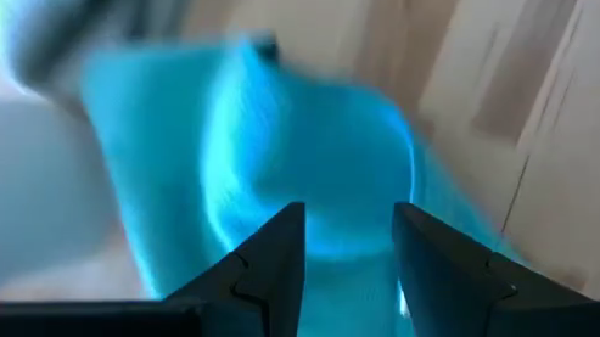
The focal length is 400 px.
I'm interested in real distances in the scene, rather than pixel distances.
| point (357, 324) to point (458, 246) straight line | 9.6 cm |
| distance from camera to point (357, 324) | 16.0 cm |
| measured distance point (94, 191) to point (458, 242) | 18.4 cm |
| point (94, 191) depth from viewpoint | 20.3 cm |
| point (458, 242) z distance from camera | 7.8 cm |
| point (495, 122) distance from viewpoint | 15.9 cm |
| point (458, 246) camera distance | 7.6 cm |
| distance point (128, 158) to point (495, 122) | 16.1 cm |
